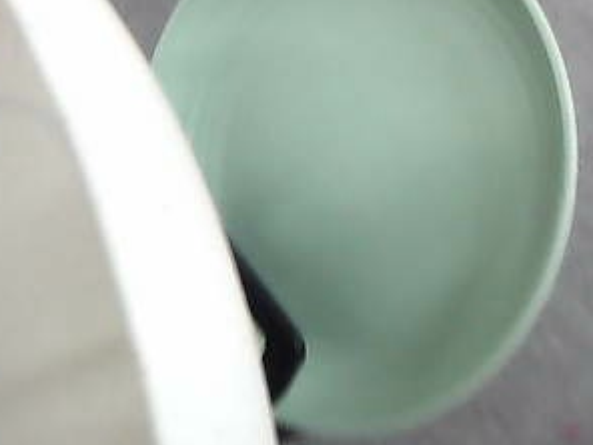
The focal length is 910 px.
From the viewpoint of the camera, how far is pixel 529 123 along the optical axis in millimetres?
312

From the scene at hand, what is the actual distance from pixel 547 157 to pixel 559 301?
0.614 ft

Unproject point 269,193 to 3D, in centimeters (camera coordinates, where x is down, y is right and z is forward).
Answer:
(-1.3, -1.2, 39.3)

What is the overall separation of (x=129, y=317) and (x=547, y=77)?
246mm

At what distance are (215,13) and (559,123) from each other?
155 mm

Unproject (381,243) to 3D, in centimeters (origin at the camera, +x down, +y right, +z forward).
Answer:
(0.8, 3.4, 36.1)

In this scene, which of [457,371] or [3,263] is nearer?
[3,263]

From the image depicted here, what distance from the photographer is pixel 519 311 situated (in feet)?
0.98

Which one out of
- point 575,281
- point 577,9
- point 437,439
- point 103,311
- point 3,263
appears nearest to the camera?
point 103,311

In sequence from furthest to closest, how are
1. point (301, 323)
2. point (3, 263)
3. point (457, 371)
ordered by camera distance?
1. point (301, 323)
2. point (457, 371)
3. point (3, 263)

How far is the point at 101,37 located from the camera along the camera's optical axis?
9.8 centimetres

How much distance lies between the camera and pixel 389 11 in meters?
0.35

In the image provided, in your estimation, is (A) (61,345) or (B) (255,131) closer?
(A) (61,345)

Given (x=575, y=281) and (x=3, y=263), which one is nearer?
(x=3, y=263)

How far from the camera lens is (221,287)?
3.59 inches

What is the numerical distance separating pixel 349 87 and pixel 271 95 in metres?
0.04

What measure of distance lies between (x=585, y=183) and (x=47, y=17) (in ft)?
1.58

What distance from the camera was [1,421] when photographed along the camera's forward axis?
0.20 meters

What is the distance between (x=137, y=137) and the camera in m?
0.09

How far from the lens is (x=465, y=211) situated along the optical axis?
1.102ft

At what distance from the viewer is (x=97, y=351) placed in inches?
6.46

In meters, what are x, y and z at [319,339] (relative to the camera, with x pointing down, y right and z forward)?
(0.048, 0.009, 0.369)

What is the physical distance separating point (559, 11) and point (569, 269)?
232mm
